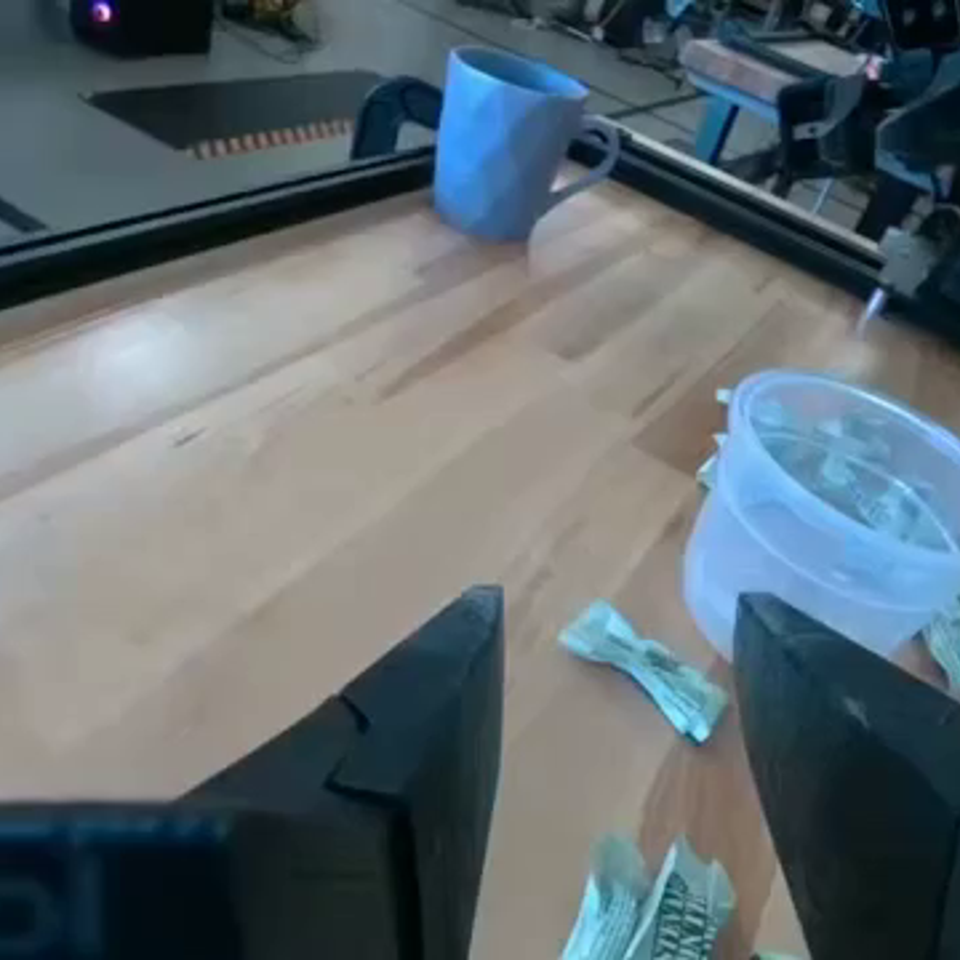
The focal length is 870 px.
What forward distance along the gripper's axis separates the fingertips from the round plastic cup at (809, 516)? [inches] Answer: About 6.7 inches.
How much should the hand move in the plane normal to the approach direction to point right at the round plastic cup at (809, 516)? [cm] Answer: Right by 7.5 centimeters, then down by 5.1 centimeters.
